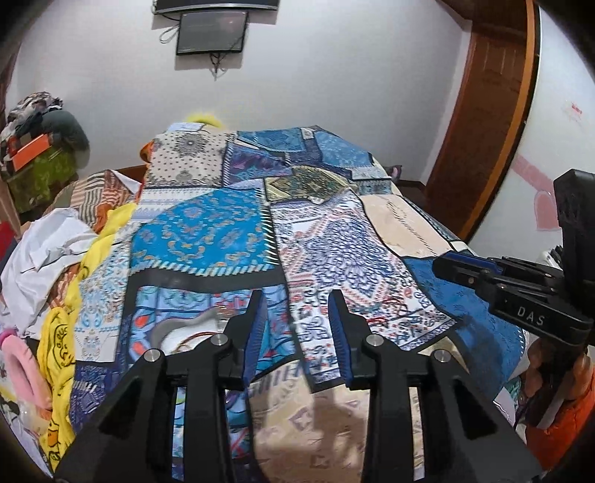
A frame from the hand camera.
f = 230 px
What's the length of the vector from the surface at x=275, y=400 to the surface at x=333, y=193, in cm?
46.9 cm
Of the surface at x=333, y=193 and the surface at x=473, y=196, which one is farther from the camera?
the surface at x=473, y=196
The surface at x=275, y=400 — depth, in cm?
15.3 cm
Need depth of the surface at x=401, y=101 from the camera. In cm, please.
148.2 cm
